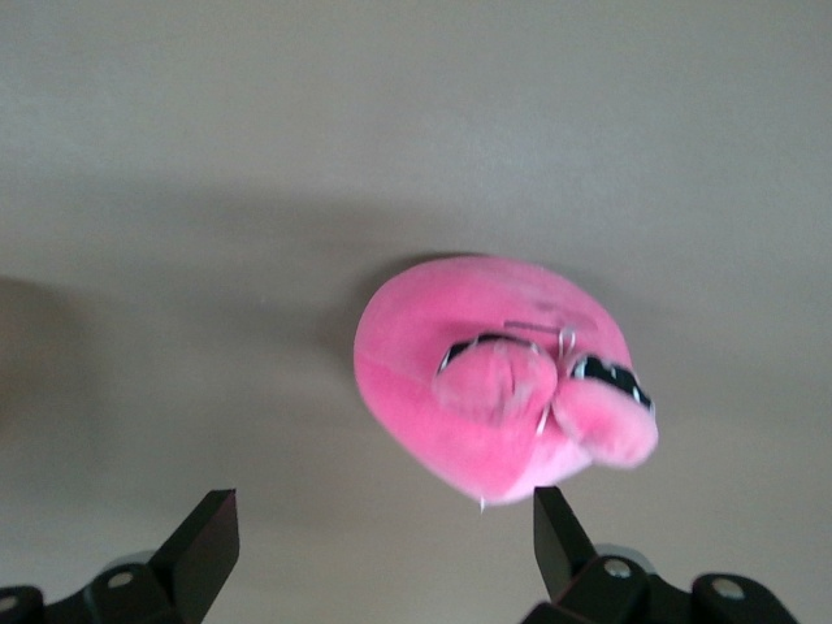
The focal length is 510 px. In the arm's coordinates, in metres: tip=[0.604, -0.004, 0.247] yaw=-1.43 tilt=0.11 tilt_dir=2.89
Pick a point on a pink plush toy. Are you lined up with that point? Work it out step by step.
Pink plush toy: pixel (564, 403)
Going straight down, the gripper lands at: (407, 373)
Error right in the picture: about 0.074 m
Error up in the picture: about 0.003 m
Picture right, in the arm's axes = (cos(yaw), sin(yaw)) = (cos(-1.43), sin(-1.43)) = (0.140, -0.990)
Picture up, in the arm's axes = (-sin(yaw), cos(yaw)) = (0.990, 0.140)
Move = error right * picture right + error up * picture up = 0.074 * (0.140, -0.990) + 0.003 * (0.990, 0.140) = (0.013, -0.073) m
New position = tip + move = (0.604, -0.004) + (0.013, -0.073) = (0.617, -0.077) m
Length of the move = sqrt(0.013^2 + (-0.073)^2) = 0.074 m
Lined up (within 0.02 m)? 0.074 >= 0.02, so no
